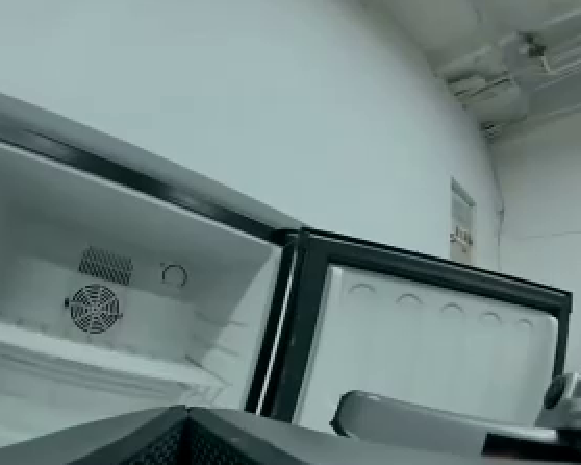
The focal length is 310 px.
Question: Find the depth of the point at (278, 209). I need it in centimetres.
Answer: 106.2 centimeters.

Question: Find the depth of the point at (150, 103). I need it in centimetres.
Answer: 81.2 centimeters.

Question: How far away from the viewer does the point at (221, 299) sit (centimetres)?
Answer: 46.8 centimeters.

